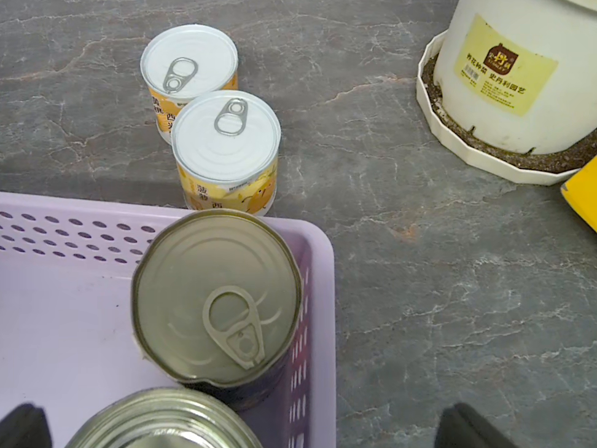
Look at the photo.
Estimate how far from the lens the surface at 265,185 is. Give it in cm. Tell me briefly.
Around 28.4 centimetres.
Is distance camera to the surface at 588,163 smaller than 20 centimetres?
No
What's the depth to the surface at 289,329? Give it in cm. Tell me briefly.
It's roughly 17.3 centimetres from the lens.
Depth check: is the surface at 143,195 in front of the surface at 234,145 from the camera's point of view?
No
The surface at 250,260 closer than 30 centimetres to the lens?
Yes
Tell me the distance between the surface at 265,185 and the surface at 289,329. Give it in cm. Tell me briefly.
I'd say 13.0 centimetres.
